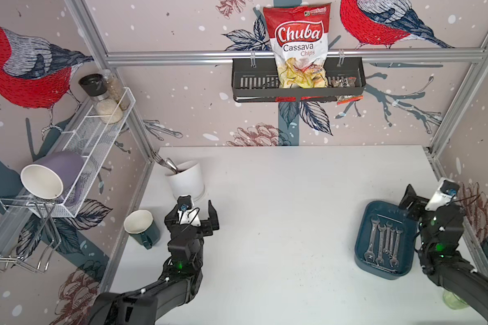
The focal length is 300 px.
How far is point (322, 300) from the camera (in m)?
0.854
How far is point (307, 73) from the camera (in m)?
0.884
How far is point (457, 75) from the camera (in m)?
1.051
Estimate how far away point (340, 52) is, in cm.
92.6
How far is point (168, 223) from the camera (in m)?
0.797
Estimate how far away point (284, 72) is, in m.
0.893
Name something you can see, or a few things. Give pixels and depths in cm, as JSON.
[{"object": "black lidded spice jar", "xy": [94, 84], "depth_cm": 79.8}, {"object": "red Chuba cassava chips bag", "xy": [299, 34], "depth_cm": 81.5}, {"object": "green paper cup", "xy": [139, 223], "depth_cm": 93.4}, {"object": "white lidded spice jar", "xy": [109, 111], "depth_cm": 84.3}]
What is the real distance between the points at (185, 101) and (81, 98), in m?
0.332
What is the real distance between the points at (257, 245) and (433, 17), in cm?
88.8
